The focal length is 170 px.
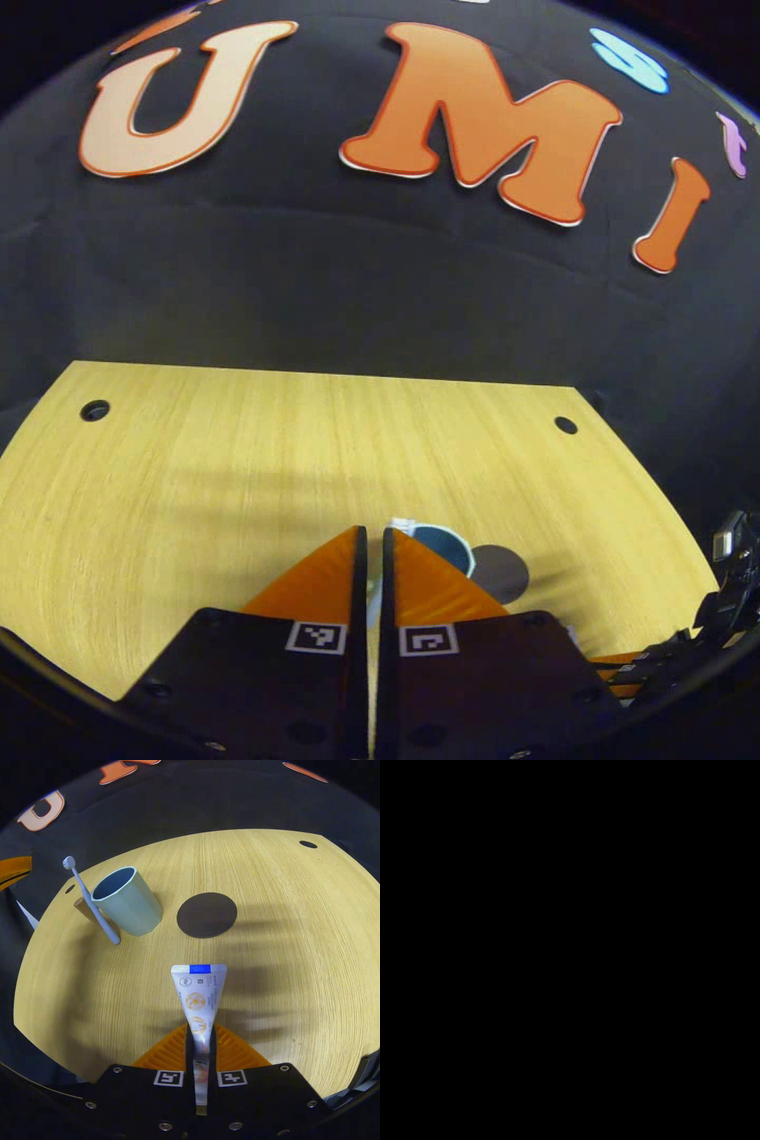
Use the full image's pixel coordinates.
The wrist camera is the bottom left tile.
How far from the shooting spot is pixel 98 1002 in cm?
22.8

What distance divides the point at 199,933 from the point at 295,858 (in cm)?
28.6

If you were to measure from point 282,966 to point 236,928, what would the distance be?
0.268 feet

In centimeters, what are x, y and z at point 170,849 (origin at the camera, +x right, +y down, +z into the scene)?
(-5.5, -32.1, 40.7)

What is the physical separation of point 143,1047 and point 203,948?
0.536 feet

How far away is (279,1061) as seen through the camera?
0.425ft

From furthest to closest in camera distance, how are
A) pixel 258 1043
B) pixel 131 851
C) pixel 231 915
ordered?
pixel 131 851 → pixel 231 915 → pixel 258 1043

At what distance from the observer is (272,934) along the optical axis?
0.206 meters

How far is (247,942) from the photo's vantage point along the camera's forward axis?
21.1cm

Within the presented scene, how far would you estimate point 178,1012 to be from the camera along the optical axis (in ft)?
0.619

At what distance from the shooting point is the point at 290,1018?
0.150 meters

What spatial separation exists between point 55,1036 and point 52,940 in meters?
0.288

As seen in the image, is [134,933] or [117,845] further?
[117,845]

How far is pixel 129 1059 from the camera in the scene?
17.1 centimetres

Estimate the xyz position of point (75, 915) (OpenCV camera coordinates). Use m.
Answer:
(-0.303, -0.113, 0.382)

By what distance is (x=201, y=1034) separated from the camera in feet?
0.388

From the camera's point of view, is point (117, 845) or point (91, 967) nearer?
point (91, 967)
